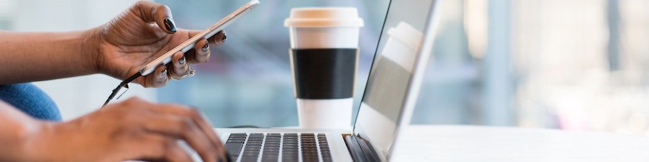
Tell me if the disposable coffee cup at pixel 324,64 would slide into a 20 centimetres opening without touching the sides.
Yes.

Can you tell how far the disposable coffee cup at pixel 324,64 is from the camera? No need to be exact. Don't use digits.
One hundred fifteen centimetres.

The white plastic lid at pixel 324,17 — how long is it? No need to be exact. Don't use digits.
Nine centimetres.

